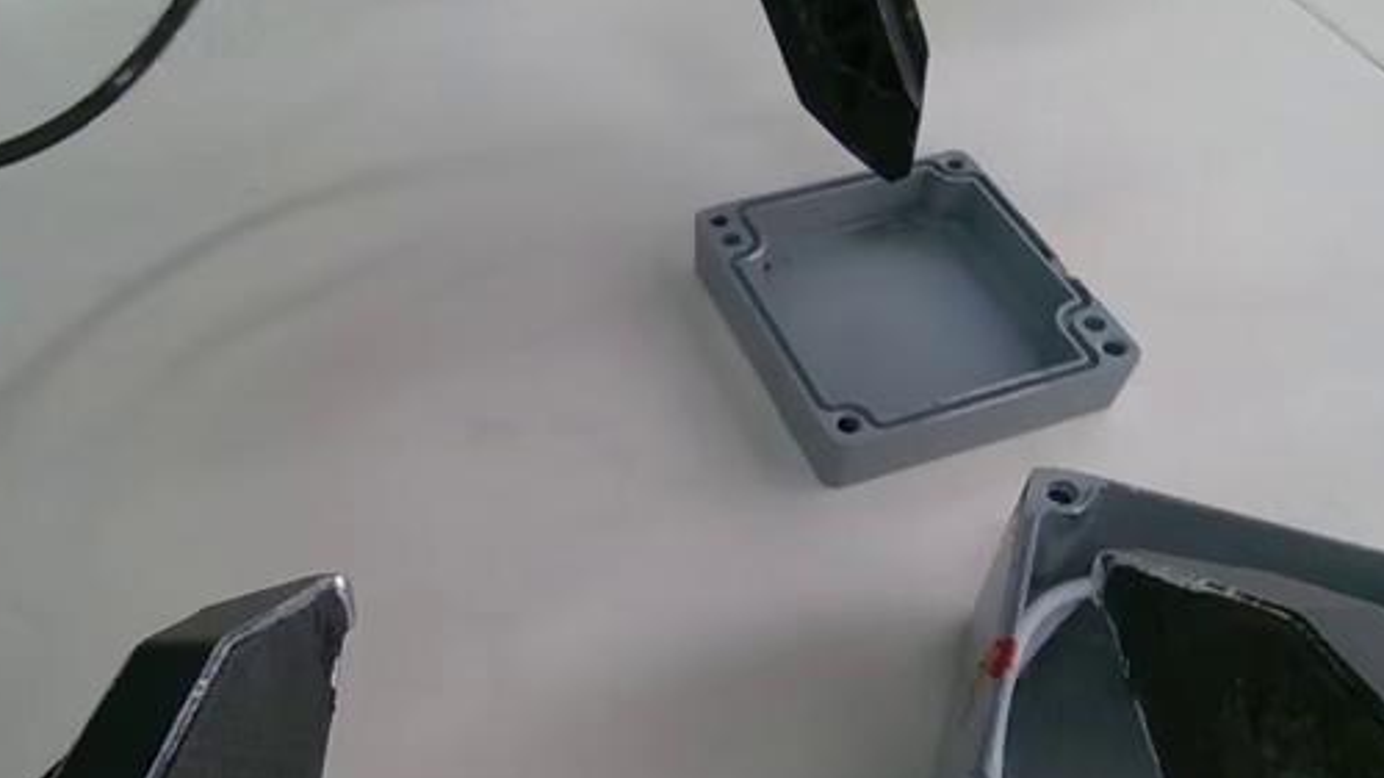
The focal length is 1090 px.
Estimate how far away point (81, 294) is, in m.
0.264
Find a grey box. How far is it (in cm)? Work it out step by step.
Position in the image: (912, 325)
Opposite edges: (747, 356), (1060, 264)
Apparent span = sqrt((1060 - 747)^2 + (356 - 264)^2) = 326 px
Actual span: about 7.3 cm
Depth = focal length * actual span / apparent span = 1090 * 7.3 / 326 = 24.4 cm
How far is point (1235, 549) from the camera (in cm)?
16.1
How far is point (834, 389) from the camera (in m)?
0.235
